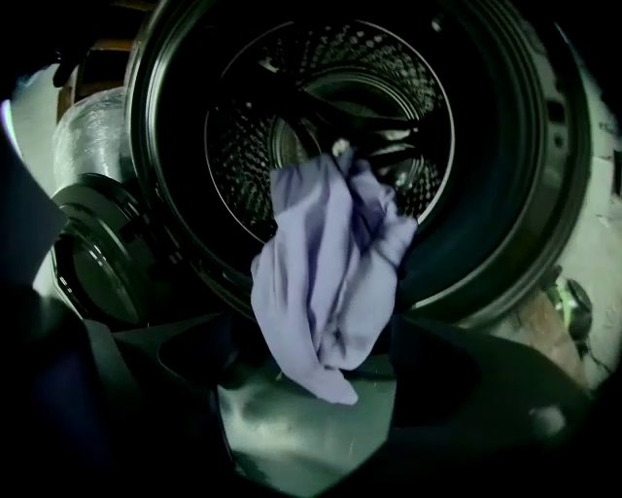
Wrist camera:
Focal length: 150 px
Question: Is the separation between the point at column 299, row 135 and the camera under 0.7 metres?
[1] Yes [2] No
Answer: 1

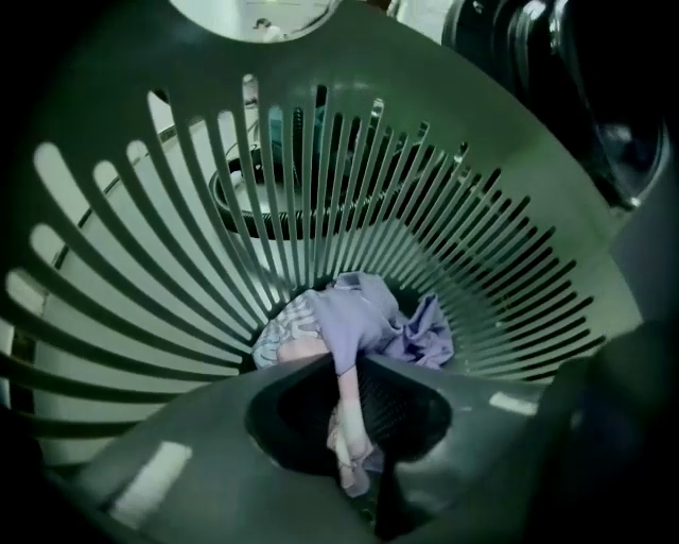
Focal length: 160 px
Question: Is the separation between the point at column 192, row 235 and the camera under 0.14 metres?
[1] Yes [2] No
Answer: 1

